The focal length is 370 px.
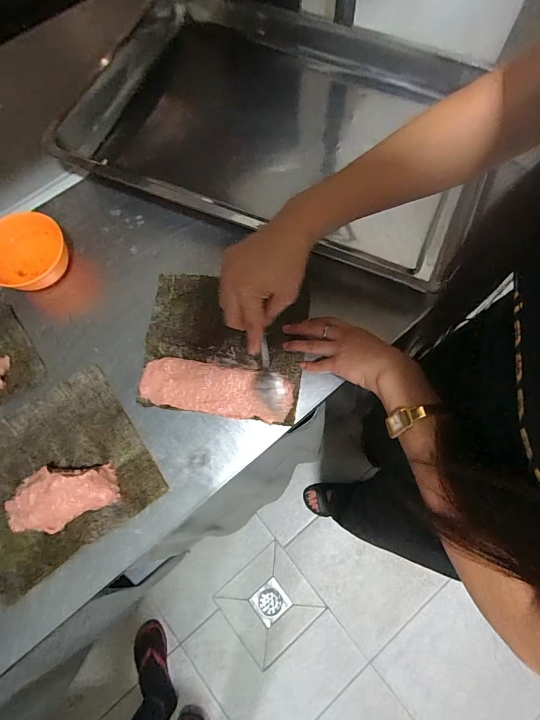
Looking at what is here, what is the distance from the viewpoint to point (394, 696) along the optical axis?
1030 mm

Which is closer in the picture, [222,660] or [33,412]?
[33,412]

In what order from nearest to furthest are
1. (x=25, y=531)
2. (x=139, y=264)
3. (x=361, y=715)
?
(x=25, y=531)
(x=139, y=264)
(x=361, y=715)

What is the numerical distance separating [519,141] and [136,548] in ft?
1.811

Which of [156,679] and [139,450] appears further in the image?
[156,679]

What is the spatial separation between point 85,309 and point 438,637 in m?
1.314

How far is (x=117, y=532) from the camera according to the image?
41.7 centimetres

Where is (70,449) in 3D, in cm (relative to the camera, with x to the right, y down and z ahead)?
(-23.6, 10.8, 45.4)

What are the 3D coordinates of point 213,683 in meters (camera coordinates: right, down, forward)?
(-0.162, 0.954, 1.067)

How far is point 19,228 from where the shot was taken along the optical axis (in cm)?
52.5

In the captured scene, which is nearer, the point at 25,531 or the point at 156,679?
the point at 25,531

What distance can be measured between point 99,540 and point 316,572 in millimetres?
929

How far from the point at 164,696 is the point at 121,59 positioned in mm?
1501

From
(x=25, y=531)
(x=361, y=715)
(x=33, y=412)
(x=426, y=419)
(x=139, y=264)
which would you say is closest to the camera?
(x=426, y=419)

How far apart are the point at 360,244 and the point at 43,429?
469mm

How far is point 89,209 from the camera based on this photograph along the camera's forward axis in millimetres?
563

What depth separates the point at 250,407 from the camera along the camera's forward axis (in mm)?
444

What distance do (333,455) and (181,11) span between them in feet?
3.635

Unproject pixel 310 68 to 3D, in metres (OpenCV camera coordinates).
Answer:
(0.071, -0.481, 0.615)

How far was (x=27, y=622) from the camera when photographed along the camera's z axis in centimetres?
39.6

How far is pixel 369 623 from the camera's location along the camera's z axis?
1085mm

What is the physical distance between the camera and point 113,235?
54.9 centimetres

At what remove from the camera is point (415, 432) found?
307 millimetres
